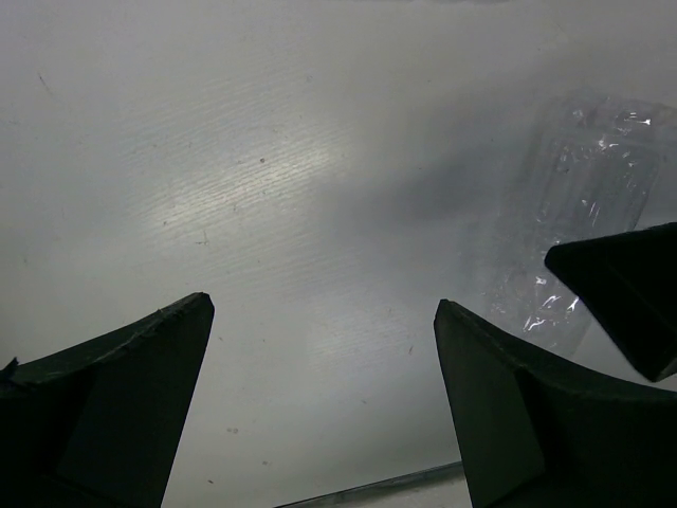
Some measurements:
The surface at (651, 239) appears at a camera distance of 17 cm.
In camera coordinates, the surface at (439, 270) has a depth of 30 cm.
In camera coordinates, the surface at (290, 259) has a depth of 30 cm.
The surface at (276, 70) has a depth from the camera of 27 cm.
